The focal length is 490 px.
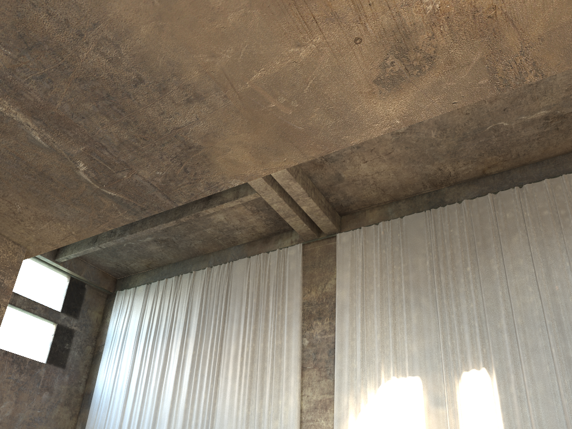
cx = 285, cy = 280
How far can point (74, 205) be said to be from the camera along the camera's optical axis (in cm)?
461

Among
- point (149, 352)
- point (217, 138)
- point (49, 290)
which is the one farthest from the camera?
point (49, 290)

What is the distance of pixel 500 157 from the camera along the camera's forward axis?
38.1ft

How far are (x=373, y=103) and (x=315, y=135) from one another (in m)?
0.50

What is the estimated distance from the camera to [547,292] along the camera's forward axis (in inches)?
399

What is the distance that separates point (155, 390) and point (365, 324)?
22.4 feet

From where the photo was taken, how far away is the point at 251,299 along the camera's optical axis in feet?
46.8

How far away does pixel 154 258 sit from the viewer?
55.3 feet

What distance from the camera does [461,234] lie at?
1170cm

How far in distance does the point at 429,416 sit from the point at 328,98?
335 inches

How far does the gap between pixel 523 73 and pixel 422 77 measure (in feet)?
2.04

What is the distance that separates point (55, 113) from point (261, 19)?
1730 mm

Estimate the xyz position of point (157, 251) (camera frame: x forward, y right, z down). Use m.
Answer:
(16.36, -4.29, -0.99)

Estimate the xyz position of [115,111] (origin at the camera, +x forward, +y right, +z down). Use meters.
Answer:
(3.54, -1.23, -1.22)

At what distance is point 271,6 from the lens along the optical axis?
2773 millimetres

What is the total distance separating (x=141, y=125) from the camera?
3645 mm

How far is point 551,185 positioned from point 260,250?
315 inches

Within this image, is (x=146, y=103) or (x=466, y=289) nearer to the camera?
(x=146, y=103)

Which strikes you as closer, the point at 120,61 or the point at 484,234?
the point at 120,61

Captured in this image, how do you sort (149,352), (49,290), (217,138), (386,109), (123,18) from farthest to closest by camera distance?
(49,290) → (149,352) → (217,138) → (386,109) → (123,18)

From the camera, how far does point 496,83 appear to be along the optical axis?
315 cm

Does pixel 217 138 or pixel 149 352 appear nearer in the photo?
pixel 217 138

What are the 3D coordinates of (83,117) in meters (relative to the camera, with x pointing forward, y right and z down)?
(3.61, -1.49, -1.20)
